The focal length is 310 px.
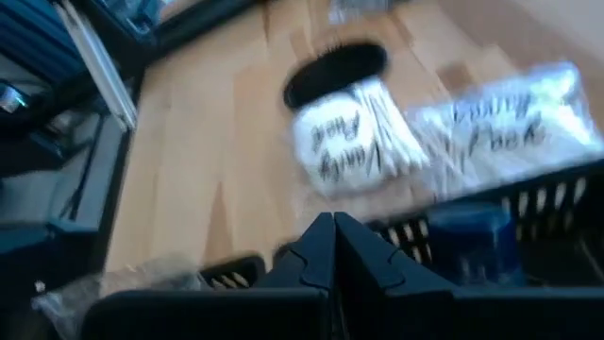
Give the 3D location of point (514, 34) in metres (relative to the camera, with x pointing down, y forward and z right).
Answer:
(-0.098, 0.219, 0.148)

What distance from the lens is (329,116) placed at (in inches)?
8.33

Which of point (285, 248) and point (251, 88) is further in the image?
point (251, 88)

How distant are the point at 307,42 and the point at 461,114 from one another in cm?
18.5

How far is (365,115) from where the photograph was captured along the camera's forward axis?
0.668 ft

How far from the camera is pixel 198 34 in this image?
0.408 meters

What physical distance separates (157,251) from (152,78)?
26.0 cm

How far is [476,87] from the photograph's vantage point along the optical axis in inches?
8.25

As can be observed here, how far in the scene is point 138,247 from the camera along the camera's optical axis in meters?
0.259

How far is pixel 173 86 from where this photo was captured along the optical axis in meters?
0.373

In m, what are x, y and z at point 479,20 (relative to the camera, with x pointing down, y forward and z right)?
(-0.117, 0.238, 0.134)

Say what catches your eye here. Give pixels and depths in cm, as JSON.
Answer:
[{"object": "black puck", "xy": [336, 69], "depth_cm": 27.0}]

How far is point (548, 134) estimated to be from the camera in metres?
0.151

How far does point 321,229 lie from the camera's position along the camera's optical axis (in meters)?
0.089

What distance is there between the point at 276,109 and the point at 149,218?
0.149 m

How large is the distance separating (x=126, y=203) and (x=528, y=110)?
0.329 m

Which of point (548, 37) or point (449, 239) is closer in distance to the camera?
point (449, 239)

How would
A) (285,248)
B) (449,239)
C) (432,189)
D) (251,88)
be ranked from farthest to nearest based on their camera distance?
1. (251,88)
2. (432,189)
3. (285,248)
4. (449,239)
